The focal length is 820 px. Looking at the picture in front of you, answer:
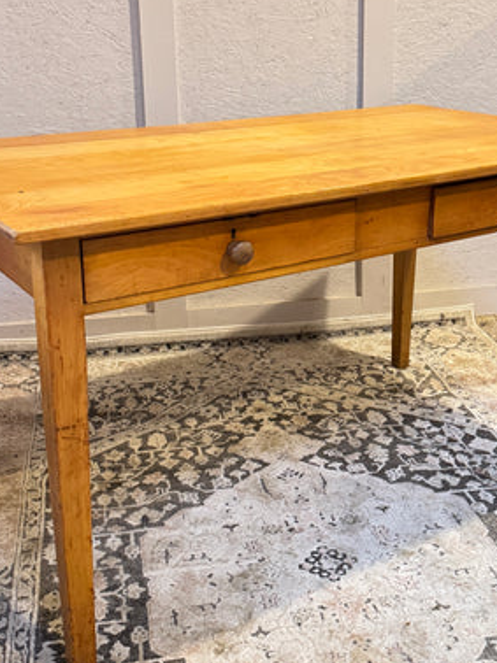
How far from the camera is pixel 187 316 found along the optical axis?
2.82 metres

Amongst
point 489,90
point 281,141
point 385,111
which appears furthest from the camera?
point 489,90

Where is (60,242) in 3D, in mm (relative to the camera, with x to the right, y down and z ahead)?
(-266, -128, 1174)

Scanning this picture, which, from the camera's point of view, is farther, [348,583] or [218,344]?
[218,344]

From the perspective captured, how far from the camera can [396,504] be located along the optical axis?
6.24 feet

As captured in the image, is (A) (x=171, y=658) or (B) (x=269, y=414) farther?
(B) (x=269, y=414)

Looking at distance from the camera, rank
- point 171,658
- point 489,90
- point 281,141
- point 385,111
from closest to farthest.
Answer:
1. point 171,658
2. point 281,141
3. point 385,111
4. point 489,90

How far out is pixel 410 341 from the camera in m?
2.60

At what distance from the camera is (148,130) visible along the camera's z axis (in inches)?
77.0

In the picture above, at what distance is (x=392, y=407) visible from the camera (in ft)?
7.63

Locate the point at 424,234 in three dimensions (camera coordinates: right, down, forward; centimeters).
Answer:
(34, -19, 157)

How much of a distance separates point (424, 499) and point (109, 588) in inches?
28.4

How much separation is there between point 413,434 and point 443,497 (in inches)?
11.3

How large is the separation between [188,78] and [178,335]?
86 cm

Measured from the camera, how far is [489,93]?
2.75 m

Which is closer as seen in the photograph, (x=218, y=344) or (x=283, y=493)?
(x=283, y=493)

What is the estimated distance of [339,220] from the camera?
4.73 ft

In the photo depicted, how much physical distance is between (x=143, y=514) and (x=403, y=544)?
57cm

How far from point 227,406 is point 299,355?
0.42 metres

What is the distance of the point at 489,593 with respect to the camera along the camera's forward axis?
162 cm

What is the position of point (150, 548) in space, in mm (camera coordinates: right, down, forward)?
(-202, 446, 1790)

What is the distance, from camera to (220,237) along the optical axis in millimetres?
1319

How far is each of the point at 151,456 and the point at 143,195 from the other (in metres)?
0.99
